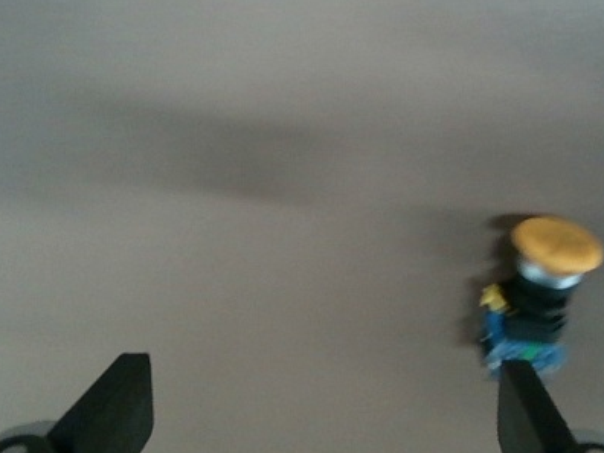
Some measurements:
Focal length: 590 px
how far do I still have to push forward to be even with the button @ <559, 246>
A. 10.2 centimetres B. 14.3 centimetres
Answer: A.
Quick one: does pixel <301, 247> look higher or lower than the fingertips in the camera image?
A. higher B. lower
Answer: A.
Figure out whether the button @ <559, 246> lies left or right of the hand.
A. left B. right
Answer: B.
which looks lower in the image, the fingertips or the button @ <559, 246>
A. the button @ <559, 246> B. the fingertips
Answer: B.
